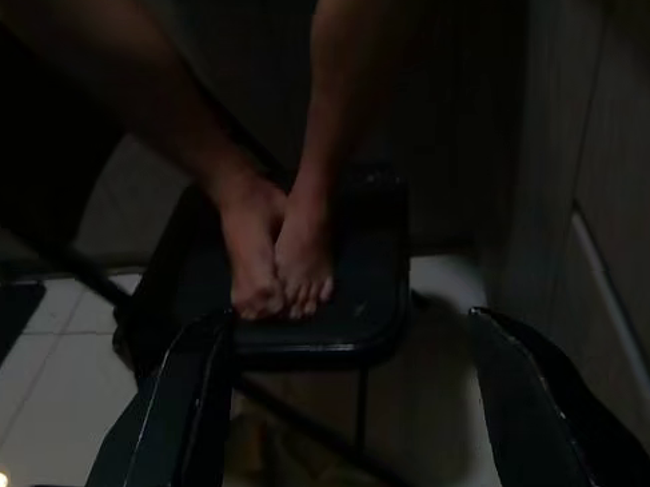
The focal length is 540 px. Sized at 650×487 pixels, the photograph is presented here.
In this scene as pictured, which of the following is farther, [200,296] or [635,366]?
[200,296]

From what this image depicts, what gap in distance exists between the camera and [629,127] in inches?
11.20

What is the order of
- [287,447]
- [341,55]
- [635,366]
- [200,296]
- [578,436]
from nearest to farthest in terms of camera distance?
1. [578,436]
2. [635,366]
3. [341,55]
4. [200,296]
5. [287,447]

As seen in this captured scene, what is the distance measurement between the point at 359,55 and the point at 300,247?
0.752 feet

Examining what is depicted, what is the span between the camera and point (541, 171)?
479 millimetres

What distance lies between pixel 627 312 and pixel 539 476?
0.27 metres

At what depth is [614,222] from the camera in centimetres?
31.9

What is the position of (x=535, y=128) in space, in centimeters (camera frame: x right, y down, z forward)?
(18.6, -10.1, 47.7)

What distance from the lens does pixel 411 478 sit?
2.636 ft

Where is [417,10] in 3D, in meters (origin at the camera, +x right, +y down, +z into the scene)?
(0.088, -0.223, 0.511)

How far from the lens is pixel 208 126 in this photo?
640 mm

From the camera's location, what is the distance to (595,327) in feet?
1.20

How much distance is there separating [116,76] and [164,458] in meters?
0.56

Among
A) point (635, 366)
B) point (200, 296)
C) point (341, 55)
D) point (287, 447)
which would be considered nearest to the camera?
point (635, 366)

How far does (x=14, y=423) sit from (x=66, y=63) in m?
0.78

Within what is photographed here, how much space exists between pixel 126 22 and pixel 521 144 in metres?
0.42

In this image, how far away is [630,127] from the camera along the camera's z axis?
0.28 metres

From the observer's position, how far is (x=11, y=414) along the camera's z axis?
1020 millimetres

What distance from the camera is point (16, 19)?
19.87 inches

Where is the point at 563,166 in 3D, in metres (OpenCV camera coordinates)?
(0.180, -0.059, 0.409)

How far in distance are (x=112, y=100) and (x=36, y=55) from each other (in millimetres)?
85

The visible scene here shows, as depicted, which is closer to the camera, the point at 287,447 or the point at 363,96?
the point at 363,96
